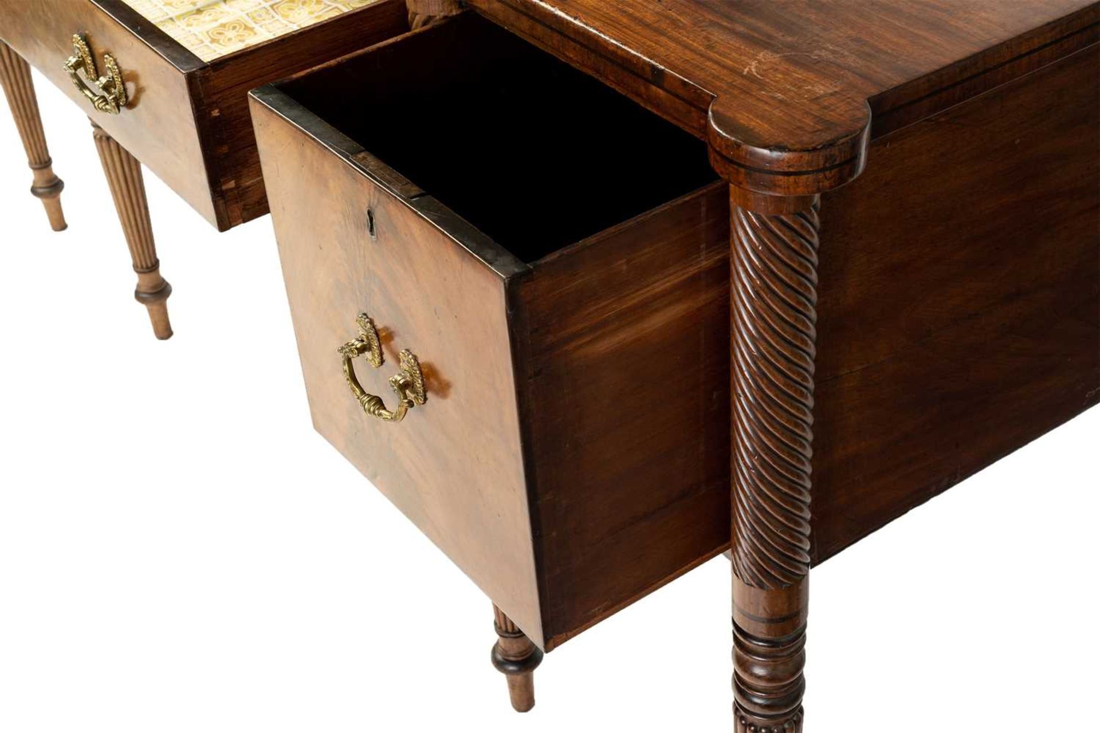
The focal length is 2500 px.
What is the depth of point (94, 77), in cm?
220.8
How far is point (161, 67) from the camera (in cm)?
206.0
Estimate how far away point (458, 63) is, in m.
1.978
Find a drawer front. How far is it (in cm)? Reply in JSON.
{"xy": [419, 319], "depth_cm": 175.6}
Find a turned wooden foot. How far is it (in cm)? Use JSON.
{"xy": [136, 228], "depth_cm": 253.1}
